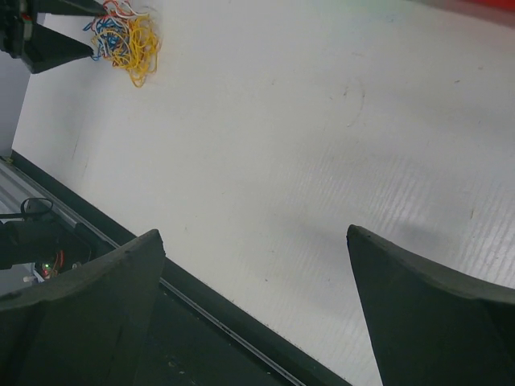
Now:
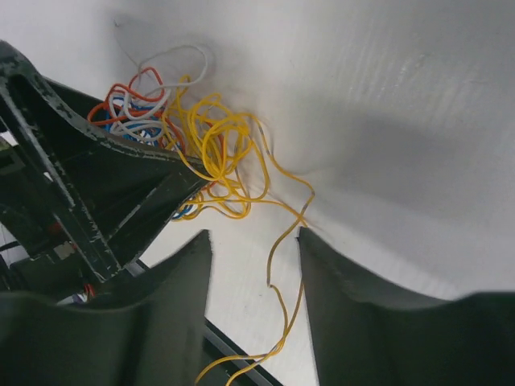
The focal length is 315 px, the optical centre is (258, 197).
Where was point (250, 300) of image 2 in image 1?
[190, 221]
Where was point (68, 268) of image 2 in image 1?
[50, 233]
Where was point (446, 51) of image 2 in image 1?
[281, 77]
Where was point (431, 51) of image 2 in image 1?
[276, 77]
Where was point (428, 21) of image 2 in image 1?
[275, 67]
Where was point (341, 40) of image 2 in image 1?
[246, 75]
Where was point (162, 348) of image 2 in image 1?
on the gripper
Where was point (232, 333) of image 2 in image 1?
[174, 253]
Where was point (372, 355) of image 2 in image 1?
on the gripper
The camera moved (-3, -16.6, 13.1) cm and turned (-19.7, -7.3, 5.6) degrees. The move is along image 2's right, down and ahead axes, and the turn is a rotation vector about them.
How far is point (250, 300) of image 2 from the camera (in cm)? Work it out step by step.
Same point in image 1: (190, 221)
Lens distortion: small
Without the rotation = (190, 221) rotated by (19.7, 7.3, -5.6) degrees = (227, 116)
Disparity in y = 116 - 300 = -184 px
Pixels from centre = 116 - 197 = -81 px
Depth = (focal length * move down - pixels from centre * move ahead) / disparity = (315 * (-16.6) - (-81) * 13.1) / (-184) = (-5229 - (-1061.1)) / (-184) = -4167.9 / (-184) = 22.7 cm
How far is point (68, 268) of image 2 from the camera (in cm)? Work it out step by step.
Same point in image 1: (50, 233)
Lens distortion: small
Without the rotation = (50, 233) rotated by (19.7, 7.3, -5.6) degrees = (101, 142)
Disparity in y = 142 - 268 = -126 px
Pixels from centre = 142 - 197 = -55 px
Depth = (focal length * move down - pixels from centre * move ahead) / disparity = (315 * (-16.6) - (-55) * 13.1) / (-126) = (-5229 - (-720.5)) / (-126) = -4508.5 / (-126) = 35.8 cm
